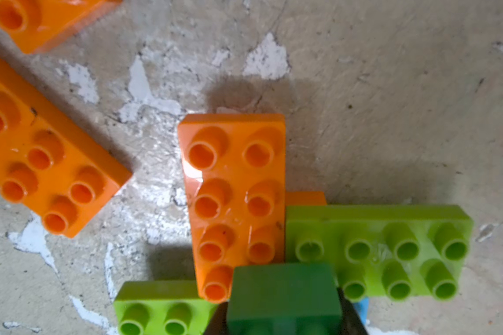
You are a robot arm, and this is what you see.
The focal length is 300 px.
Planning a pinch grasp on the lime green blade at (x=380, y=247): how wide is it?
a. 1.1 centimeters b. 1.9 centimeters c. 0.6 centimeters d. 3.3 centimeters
d
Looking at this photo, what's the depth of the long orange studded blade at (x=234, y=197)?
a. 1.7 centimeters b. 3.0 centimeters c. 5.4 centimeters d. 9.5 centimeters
d
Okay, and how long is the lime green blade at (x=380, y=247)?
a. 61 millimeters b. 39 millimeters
a
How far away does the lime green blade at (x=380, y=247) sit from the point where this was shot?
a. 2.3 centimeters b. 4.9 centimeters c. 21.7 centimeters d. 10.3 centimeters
d
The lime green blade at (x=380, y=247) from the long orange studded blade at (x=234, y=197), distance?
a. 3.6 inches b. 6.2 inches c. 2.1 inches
c
